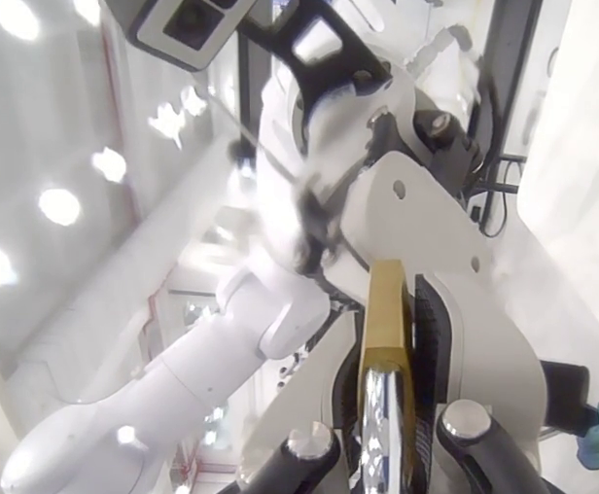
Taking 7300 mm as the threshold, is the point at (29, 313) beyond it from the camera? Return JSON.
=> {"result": false}
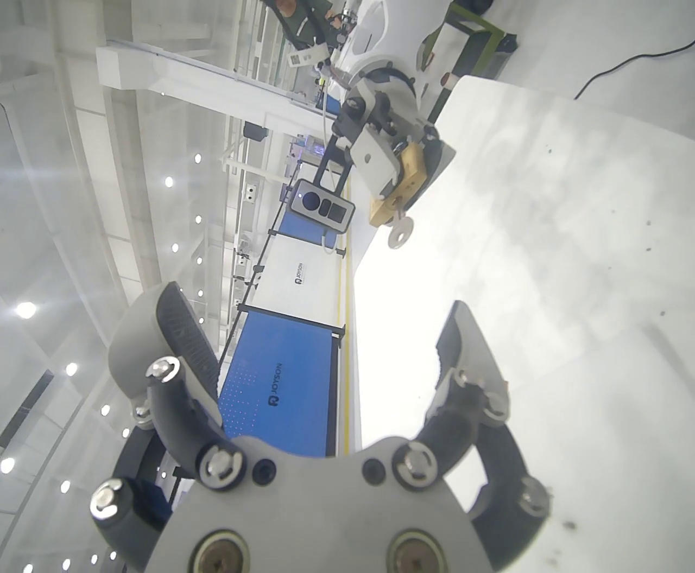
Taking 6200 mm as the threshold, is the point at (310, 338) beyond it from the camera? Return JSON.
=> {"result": false}
